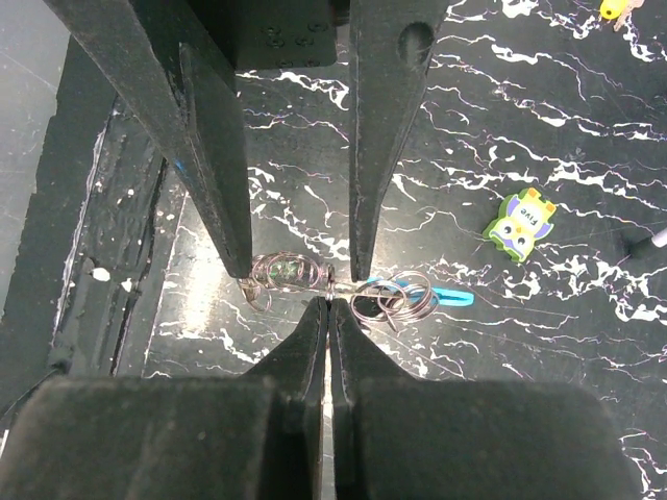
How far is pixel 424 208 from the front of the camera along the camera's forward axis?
1.438ft

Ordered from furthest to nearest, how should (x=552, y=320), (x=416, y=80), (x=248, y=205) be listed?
(x=552, y=320)
(x=248, y=205)
(x=416, y=80)

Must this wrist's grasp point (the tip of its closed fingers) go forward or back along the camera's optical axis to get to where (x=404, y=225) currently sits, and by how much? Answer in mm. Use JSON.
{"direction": "forward", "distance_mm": 288}

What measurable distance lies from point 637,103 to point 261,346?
492 millimetres

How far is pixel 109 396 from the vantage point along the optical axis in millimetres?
33

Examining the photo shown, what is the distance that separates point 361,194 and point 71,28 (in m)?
0.078

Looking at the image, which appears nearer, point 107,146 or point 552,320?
point 107,146

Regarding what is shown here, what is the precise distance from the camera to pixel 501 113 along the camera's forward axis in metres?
0.440

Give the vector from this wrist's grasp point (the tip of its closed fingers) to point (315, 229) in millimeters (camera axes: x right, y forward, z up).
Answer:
(-18, 283, 46)

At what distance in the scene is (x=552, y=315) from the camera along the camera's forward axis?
45.0cm

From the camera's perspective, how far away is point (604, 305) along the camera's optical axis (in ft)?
1.487

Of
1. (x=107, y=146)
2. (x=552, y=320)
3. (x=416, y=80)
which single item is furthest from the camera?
(x=552, y=320)

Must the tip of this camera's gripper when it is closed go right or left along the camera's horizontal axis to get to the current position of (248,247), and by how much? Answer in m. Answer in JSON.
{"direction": "left", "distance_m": 0.029}

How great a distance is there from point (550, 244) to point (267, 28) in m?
0.418

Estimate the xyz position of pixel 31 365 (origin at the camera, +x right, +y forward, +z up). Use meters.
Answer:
(-0.314, 0.419, -0.115)

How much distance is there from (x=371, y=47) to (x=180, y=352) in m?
0.407

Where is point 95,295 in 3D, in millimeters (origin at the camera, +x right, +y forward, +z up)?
(-250, 424, -43)

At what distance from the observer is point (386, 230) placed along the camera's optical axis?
43.6 cm

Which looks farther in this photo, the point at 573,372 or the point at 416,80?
the point at 573,372

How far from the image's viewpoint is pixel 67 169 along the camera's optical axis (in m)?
0.416

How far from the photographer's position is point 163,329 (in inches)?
16.77

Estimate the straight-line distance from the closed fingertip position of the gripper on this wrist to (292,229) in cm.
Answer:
28.8

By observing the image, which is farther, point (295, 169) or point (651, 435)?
point (651, 435)

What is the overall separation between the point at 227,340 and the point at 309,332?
34.8 centimetres

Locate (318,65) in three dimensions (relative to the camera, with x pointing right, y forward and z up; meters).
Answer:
(-0.006, 0.152, 0.071)

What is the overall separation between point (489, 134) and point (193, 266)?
345 mm

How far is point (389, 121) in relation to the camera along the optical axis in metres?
0.101
